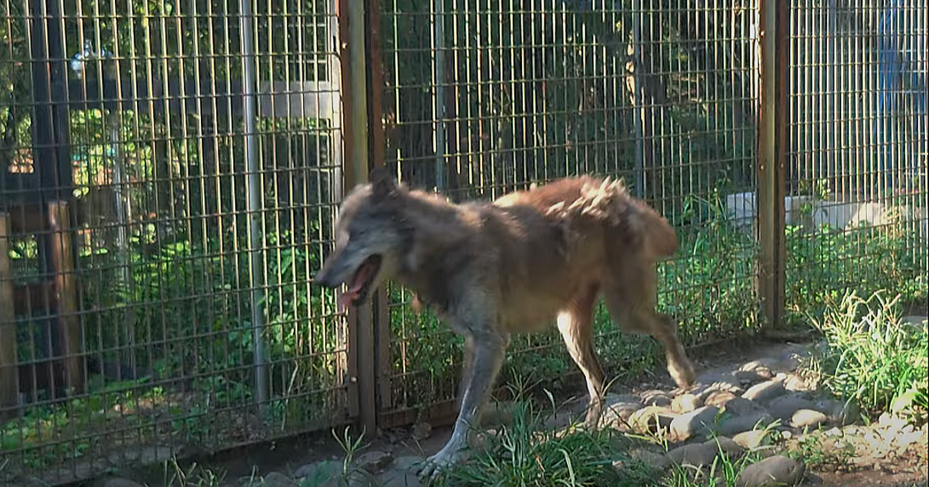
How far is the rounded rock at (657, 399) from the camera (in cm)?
689.1
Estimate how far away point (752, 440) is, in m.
5.887
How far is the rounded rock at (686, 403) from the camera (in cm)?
664.5
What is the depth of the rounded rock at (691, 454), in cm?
556.2
